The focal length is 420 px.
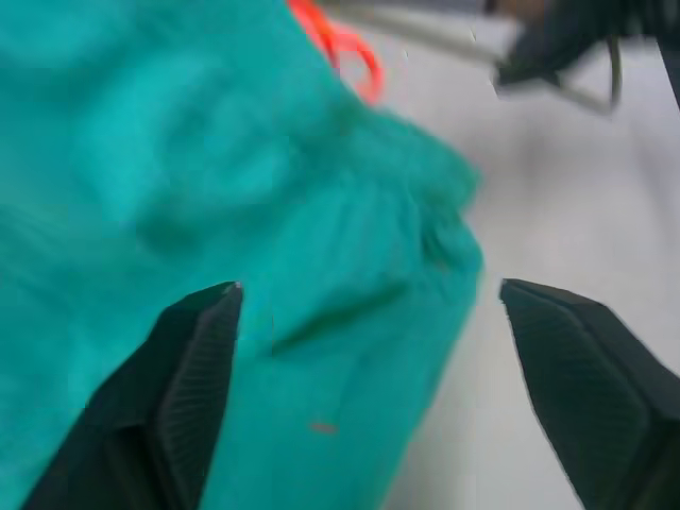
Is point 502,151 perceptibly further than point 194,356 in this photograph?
Yes

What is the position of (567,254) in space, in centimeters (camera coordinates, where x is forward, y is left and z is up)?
(23.6, -12.9, 0.3)

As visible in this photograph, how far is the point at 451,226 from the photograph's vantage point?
227mm

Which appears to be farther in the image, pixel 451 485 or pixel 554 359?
pixel 451 485

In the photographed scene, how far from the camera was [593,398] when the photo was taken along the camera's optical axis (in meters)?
0.068

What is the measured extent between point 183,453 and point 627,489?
0.067 meters

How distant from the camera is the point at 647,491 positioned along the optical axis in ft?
0.197

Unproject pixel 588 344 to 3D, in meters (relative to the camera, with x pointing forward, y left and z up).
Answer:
(0.070, -0.042, -0.014)

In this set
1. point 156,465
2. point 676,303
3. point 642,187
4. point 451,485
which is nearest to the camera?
point 156,465

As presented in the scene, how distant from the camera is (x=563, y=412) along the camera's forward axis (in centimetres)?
7.5

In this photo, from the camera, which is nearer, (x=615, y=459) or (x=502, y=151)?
(x=615, y=459)

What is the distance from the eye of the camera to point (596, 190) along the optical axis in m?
0.279

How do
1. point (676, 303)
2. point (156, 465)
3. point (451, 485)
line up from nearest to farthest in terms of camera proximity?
point (156, 465) → point (451, 485) → point (676, 303)

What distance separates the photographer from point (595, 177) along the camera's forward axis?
29.0 cm

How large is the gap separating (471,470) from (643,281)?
0.149m

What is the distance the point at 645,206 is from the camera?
26.6 centimetres

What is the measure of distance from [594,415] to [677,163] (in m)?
0.327

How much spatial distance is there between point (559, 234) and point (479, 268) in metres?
0.068

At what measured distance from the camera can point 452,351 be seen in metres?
0.189

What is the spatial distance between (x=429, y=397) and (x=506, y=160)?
0.202 m

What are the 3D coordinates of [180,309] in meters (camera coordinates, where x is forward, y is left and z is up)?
(0.079, 0.030, -0.009)

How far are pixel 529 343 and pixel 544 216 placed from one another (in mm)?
198

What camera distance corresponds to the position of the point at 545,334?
0.082m
